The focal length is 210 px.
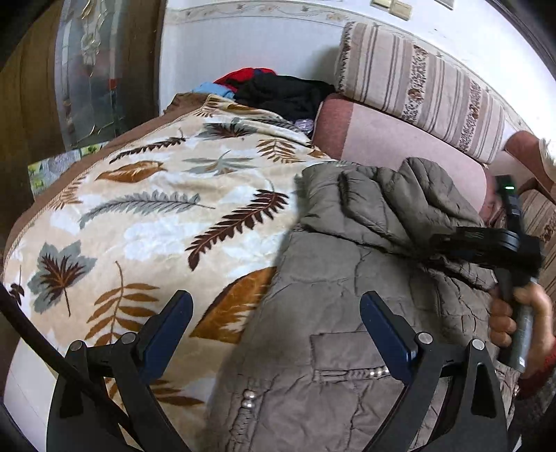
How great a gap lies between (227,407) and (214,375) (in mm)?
38

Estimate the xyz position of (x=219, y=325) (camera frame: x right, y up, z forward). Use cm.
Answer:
(-6.1, -9.9, 20.9)

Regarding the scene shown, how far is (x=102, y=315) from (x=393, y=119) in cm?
86.3

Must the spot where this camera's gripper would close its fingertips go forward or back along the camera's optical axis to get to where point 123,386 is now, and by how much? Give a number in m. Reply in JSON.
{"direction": "back", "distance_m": 0.090}

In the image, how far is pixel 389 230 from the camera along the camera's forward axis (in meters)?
0.297

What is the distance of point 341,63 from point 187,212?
65.2cm

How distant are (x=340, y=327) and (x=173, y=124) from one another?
0.689 metres

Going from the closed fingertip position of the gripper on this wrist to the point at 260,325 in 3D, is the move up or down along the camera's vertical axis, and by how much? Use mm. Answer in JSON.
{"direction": "down", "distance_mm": 55}

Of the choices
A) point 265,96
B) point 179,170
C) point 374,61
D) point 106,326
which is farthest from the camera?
point 265,96

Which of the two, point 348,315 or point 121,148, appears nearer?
point 348,315

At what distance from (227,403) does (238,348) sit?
0.056 metres

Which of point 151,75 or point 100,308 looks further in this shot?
point 151,75

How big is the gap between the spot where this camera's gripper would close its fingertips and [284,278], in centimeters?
11.3

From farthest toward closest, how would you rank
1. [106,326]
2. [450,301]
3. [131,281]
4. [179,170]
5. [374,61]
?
[374,61]
[179,170]
[450,301]
[131,281]
[106,326]

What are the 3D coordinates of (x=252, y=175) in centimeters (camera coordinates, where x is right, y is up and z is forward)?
(-4.7, 11.2, 40.6)

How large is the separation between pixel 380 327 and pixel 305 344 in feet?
0.407

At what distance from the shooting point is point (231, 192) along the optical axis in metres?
0.361

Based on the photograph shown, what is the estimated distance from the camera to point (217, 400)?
0.148 metres

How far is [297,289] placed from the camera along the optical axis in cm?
23.2

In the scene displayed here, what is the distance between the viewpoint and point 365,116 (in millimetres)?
576

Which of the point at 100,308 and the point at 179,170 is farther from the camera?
the point at 179,170

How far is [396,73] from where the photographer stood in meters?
0.470

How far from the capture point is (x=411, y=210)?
0.959 feet

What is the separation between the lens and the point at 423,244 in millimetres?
287

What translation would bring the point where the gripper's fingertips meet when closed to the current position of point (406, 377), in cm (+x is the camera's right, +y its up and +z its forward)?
(4.9, -1.9, -7.5)

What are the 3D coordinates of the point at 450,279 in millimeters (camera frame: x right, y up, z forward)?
(322, -85, 292)

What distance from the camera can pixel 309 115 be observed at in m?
0.667
